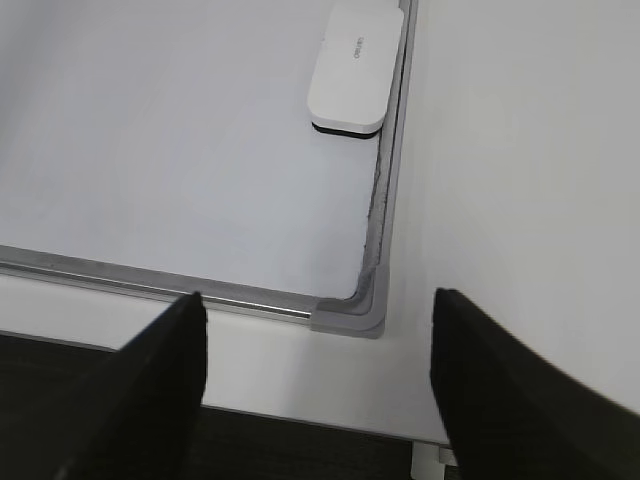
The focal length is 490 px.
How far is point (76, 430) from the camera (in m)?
0.067
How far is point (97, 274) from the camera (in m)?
0.321
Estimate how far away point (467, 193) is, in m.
0.370
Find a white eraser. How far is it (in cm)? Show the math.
Location: (350, 90)
Endpoints: (318, 58), (393, 73)
Apparent size = √((393 - 318)² + (73 - 58)²) = 76 px
Physical size ≈ 6.5 cm
Distance = focal length · physical size / apparent size = 490 · 6.5 / 76 = 41.9 cm
